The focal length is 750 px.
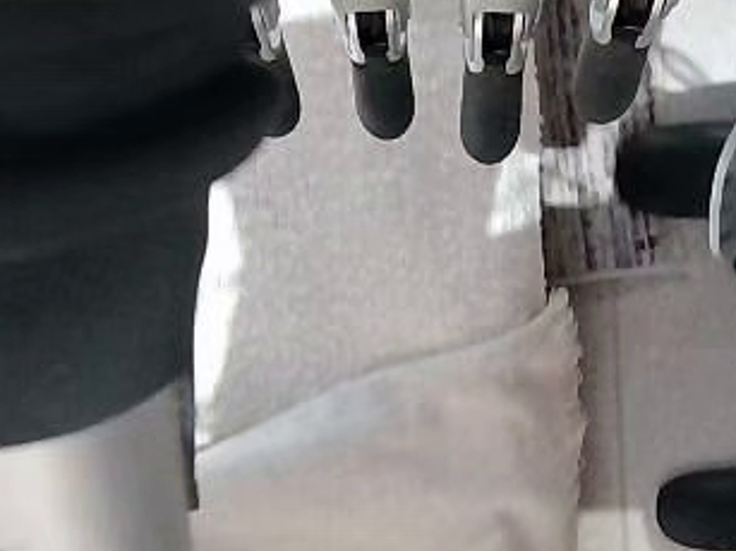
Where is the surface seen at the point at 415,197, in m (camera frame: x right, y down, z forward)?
(0.025, -0.040, 0.396)

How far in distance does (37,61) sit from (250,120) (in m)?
0.052

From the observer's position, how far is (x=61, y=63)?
0.071 m

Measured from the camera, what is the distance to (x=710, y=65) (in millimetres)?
604

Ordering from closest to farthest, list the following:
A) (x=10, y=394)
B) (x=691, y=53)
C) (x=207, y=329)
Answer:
(x=10, y=394), (x=207, y=329), (x=691, y=53)

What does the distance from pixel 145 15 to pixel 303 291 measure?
0.315 metres

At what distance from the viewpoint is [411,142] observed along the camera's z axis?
1.272 feet

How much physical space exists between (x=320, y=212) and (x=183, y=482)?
226 millimetres

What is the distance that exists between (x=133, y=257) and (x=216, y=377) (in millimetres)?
267

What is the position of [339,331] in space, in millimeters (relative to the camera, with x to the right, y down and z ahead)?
(-15, 30, 397)

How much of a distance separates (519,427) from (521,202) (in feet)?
0.469

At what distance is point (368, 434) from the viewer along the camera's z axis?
1.330ft

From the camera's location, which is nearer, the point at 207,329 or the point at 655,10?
the point at 655,10

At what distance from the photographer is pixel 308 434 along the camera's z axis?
392mm

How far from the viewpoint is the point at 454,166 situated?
0.405 meters

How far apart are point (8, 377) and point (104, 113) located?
0.072 meters

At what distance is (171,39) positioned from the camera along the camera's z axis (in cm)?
7.5

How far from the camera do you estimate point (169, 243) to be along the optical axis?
0.128 m

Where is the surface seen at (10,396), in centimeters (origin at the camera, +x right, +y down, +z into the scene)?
(-6.2, 2.1, 13.2)

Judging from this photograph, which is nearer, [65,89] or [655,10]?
[65,89]

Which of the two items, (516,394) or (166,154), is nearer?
(166,154)

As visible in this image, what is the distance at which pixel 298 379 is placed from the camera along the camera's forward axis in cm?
39.4

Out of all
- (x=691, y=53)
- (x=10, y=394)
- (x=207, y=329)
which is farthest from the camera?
(x=691, y=53)
